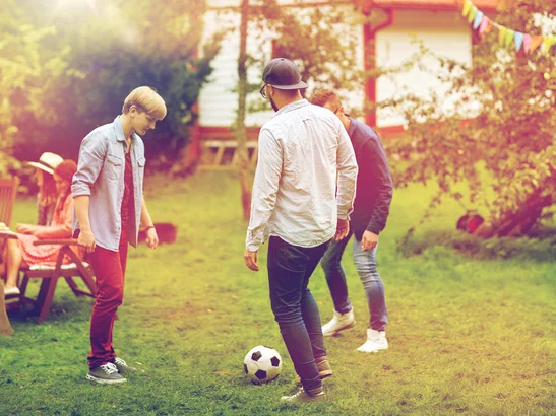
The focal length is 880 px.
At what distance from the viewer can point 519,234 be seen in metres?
10.4

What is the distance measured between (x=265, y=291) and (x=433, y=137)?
2873mm

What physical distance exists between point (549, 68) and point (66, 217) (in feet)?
17.2

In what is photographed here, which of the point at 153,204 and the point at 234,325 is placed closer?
the point at 234,325

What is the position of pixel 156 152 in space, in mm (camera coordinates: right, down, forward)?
(-2134, -969, 15455)

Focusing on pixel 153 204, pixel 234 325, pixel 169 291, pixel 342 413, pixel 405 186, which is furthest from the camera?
pixel 153 204

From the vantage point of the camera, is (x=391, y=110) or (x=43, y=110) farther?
(x=43, y=110)

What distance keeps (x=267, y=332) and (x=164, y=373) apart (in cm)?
133

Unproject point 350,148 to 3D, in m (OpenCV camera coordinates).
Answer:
(0.41, -0.33, 4.97)

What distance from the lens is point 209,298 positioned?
27.0ft

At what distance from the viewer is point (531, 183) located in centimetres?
911

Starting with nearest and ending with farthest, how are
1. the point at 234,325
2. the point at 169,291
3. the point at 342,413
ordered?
the point at 342,413 → the point at 234,325 → the point at 169,291

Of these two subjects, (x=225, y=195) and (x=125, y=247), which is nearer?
(x=125, y=247)

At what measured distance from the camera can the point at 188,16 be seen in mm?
14839

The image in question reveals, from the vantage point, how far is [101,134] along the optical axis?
521 cm

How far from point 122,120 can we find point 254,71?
12.6 metres

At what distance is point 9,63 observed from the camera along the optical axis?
15869 millimetres

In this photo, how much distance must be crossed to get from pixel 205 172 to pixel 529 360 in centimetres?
1225

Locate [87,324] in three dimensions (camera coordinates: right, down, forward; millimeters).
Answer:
(-1552, 950, 7210)

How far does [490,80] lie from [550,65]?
67 centimetres

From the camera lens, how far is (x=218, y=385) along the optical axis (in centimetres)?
542

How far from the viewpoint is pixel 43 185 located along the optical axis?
8072 mm

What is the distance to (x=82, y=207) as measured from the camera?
512cm
